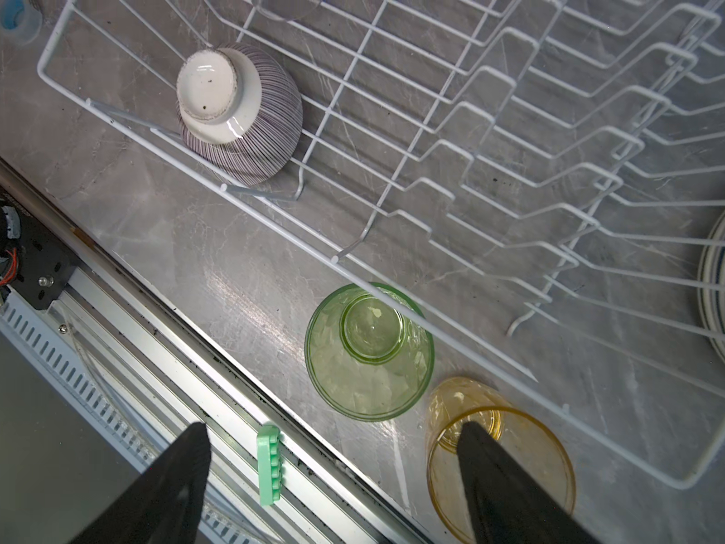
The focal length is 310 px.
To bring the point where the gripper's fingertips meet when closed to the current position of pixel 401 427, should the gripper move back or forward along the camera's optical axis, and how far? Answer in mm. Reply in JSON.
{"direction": "forward", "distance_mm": 192}

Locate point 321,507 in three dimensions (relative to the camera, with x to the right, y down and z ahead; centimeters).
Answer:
(-4.0, 21.0, 29.5)

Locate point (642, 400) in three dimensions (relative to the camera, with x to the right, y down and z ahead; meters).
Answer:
(0.229, 0.099, 0.274)

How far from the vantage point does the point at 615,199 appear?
0.894 feet

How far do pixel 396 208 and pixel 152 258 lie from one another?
10.08 inches

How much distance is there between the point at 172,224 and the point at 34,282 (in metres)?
0.174

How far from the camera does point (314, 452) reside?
30.1 cm

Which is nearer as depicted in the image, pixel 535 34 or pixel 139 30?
pixel 535 34

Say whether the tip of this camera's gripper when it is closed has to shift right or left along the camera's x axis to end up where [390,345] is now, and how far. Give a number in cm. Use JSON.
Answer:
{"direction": "right", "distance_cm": 3.3}

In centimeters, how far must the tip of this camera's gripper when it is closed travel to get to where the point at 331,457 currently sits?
24.2

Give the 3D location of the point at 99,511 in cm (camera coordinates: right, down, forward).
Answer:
(-28.2, 23.9, 31.0)

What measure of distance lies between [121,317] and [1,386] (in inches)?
6.80

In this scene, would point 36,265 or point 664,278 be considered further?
point 36,265

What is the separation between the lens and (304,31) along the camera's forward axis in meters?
0.291

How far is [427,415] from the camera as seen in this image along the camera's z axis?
0.937 feet

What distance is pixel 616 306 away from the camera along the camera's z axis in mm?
274

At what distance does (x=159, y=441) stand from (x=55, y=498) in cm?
14.3

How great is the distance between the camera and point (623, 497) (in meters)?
0.276

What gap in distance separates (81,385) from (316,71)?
39.7cm

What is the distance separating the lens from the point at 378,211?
28.1cm

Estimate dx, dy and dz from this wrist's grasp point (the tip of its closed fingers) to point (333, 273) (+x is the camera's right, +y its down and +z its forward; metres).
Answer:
(-0.021, -0.047, 0.196)

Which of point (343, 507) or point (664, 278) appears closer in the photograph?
point (664, 278)

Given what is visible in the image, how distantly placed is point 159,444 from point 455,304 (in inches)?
12.82

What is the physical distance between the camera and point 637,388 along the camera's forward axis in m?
0.274

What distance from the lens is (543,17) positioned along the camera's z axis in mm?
276
